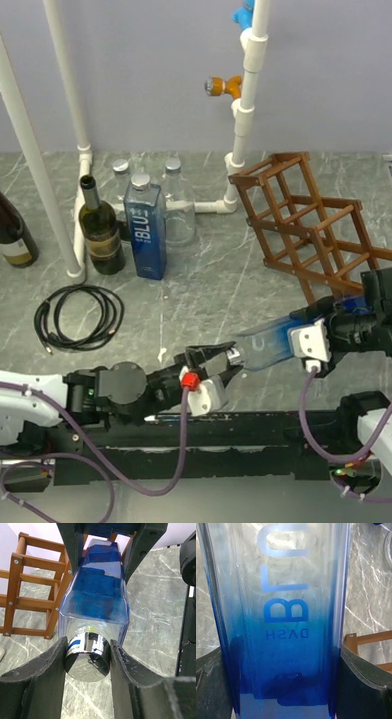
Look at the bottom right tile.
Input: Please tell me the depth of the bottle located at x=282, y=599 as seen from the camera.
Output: approx. 3.1 in
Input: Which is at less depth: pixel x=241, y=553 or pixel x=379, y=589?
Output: pixel x=241, y=553
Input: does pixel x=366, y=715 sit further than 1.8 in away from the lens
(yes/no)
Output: yes
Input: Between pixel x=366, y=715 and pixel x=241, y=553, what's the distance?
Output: approx. 2.7 in
